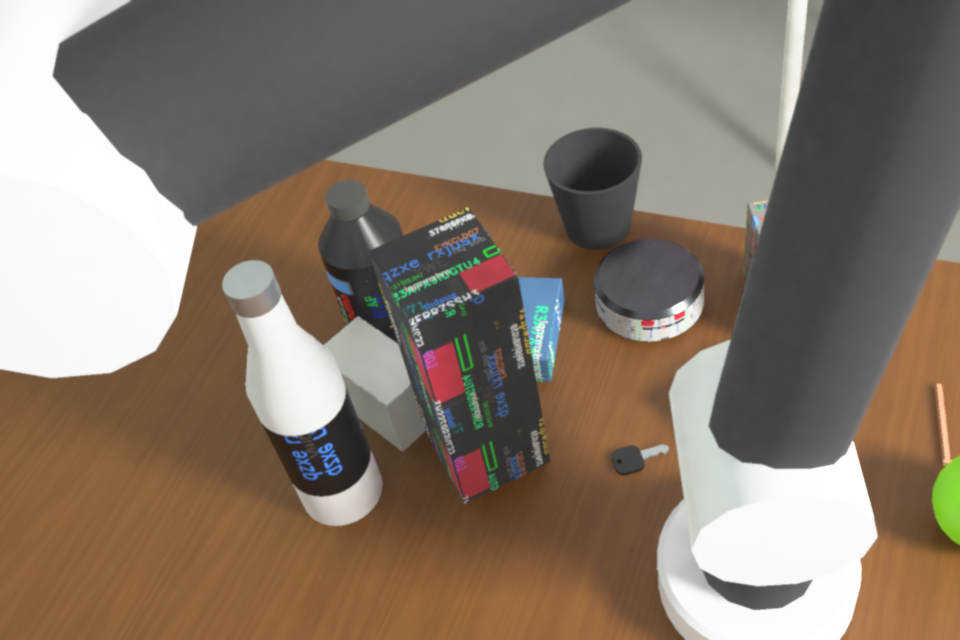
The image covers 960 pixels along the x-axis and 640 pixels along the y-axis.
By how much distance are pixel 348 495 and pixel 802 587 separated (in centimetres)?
30.6

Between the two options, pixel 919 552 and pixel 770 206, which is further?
pixel 919 552

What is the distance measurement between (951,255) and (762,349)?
55.26 inches

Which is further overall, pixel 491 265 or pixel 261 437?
pixel 261 437

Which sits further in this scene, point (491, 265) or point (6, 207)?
point (491, 265)

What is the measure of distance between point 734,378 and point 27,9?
1.145 ft

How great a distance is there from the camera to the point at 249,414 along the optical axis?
87.0 centimetres

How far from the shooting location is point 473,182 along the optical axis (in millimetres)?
2029

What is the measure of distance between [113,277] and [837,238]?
271 millimetres

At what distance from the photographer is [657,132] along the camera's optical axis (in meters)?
2.045

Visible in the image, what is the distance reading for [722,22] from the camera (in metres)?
2.230

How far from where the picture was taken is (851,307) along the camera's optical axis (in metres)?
0.458

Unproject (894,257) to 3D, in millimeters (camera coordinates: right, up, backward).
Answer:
(163, 25, -435)

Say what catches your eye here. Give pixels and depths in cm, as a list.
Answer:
- hex key [942, 425]: 77.0 cm
- cup [594, 171]: 94.0 cm

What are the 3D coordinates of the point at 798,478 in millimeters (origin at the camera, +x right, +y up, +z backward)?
(158, -79, -548)

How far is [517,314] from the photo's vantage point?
2.207ft

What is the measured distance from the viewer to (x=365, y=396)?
2.633ft

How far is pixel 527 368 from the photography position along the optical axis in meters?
0.714
